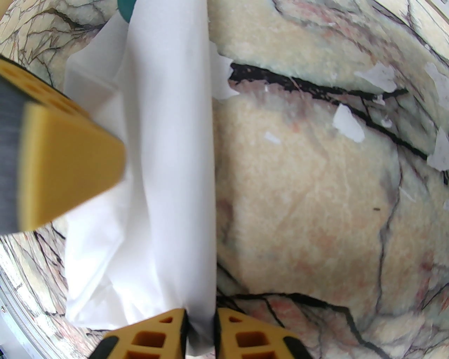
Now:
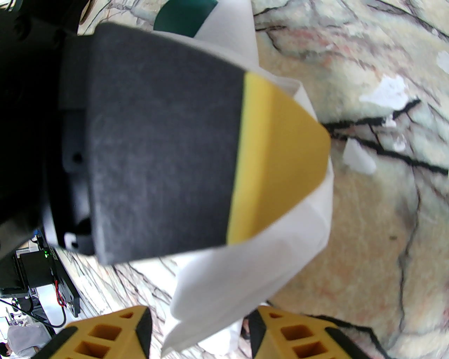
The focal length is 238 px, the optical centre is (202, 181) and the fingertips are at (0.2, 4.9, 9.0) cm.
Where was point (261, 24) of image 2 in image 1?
out of view
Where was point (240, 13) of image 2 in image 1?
out of view
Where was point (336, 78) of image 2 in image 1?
[334, 50]
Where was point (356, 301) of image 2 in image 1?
[335, 277]
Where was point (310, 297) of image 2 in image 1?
[284, 271]
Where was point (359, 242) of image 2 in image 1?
[342, 210]
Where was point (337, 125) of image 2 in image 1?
[331, 90]
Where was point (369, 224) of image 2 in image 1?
[354, 192]
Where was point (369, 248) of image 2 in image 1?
[352, 217]
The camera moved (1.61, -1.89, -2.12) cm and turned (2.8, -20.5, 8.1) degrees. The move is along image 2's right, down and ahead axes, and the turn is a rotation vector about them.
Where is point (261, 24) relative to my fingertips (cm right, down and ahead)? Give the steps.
In image 1: out of view, so can't triangulate
Estimated depth ≈ 9.2 cm
Right of the camera ≈ 2.8 cm
Down from the camera ≈ -7.6 cm
Offset = (right, down, depth) - fingertips = (2.8, -7.6, 9.2) - (0.2, 4.9, 9.0) = (2.6, -12.5, 0.2) cm
Would the fingertips close on that exact spot? no
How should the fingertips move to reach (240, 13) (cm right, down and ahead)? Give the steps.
In image 1: out of view, so can't triangulate
Estimated depth ≈ 9.1 cm
Right of the camera ≈ 1.9 cm
Down from the camera ≈ -8.2 cm
Offset = (right, down, depth) - fingertips = (1.9, -8.2, 9.1) - (0.2, 4.9, 9.0) = (1.7, -13.1, 0.1) cm
Would the fingertips close on that exact spot? no
